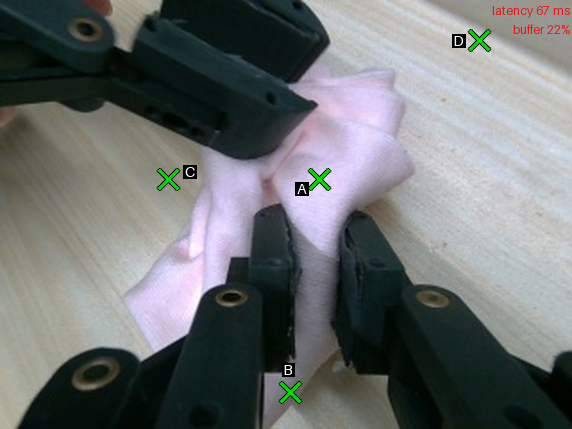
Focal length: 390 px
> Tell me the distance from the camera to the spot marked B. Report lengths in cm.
8.7cm
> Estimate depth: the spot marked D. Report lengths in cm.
12.7cm
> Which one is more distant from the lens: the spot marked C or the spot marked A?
The spot marked C
